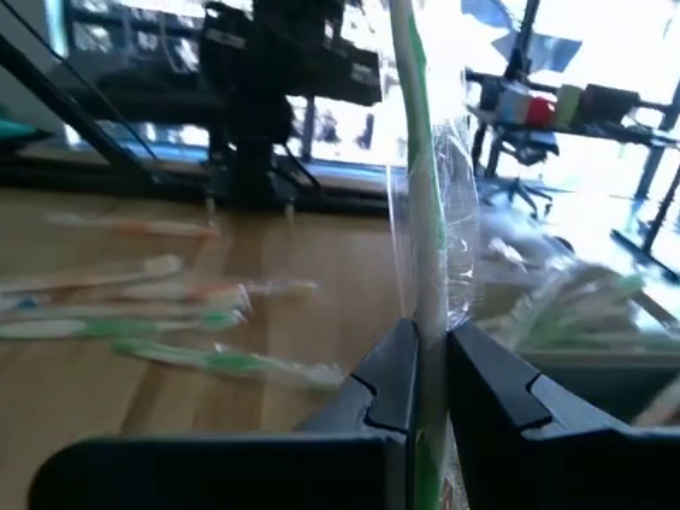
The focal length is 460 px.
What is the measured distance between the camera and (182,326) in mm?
408

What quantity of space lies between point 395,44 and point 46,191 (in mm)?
655

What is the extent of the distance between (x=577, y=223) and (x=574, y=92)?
137.3 cm

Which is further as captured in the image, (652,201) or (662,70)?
(652,201)

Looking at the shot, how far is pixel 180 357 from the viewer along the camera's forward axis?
36.9 cm

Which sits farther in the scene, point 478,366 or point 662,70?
point 662,70

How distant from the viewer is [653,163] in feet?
12.229

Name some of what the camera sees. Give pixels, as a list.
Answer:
- clear wrapper (418, 213)

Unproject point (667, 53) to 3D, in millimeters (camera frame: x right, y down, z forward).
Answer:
(2612, -1615, 3370)

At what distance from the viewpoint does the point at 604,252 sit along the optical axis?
279.7 cm

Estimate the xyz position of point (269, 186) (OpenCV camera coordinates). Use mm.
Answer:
(-96, -96, 658)

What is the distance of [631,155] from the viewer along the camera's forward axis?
371.8cm

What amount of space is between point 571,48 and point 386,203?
3.464 meters

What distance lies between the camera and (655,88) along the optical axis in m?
3.487

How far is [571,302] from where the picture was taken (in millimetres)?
389

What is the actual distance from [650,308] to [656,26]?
407.8 centimetres

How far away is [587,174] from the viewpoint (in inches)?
148.81

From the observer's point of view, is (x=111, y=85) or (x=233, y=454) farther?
(x=111, y=85)
